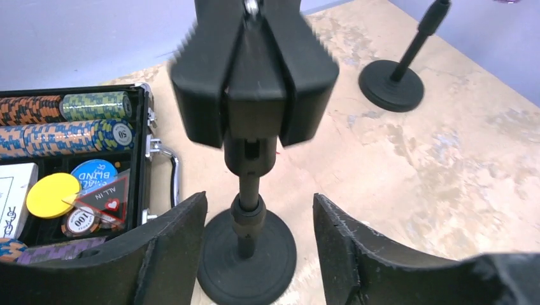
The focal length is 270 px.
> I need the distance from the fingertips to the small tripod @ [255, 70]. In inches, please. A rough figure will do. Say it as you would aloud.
three inches
